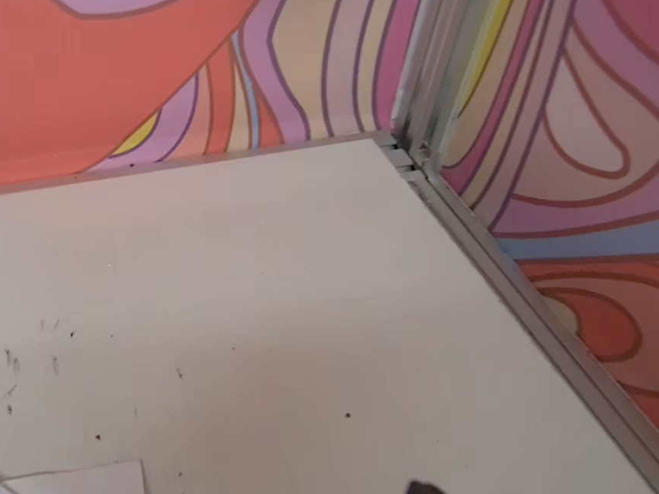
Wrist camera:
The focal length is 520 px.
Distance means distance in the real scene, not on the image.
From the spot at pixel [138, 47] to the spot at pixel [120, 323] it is 20.2 cm.
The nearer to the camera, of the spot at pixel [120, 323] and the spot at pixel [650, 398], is the spot at pixel [120, 323].
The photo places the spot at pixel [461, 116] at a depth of 48.2 cm.
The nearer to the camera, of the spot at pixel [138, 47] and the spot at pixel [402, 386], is the spot at pixel [402, 386].
